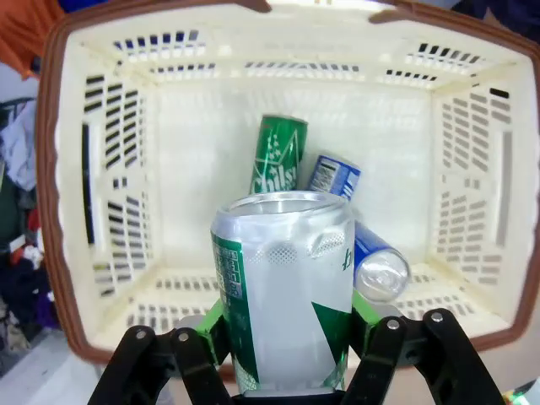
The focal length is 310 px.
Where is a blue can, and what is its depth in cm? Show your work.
Location: (334, 176)
Edge pixels: (313, 171), (357, 183)
Span in pixels = √((357 - 313)² + (183 - 171)²) = 46 px
Real span ≈ 4.9 cm
Depth = focal length × real span / span in pixels = 310 × 4.9 / 46 = 33.0 cm
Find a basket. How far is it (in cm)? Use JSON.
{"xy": [418, 93], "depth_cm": 34.5}
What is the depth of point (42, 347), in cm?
121.3
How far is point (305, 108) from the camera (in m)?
0.354
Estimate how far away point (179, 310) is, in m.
0.274
